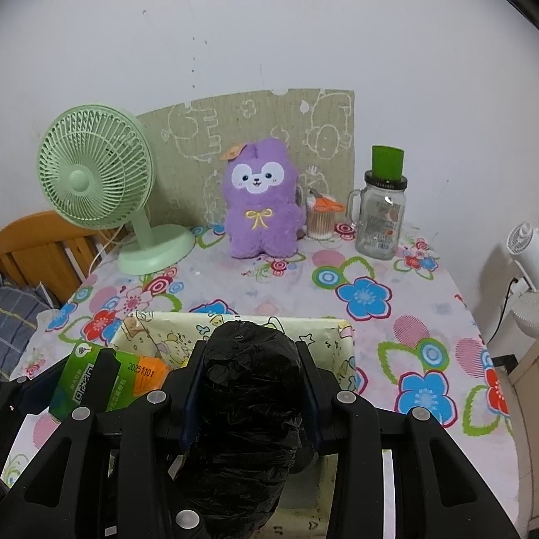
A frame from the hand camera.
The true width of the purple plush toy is 12.0 cm.
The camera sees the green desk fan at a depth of 29.2 cm.
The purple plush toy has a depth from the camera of 40.5 cm.
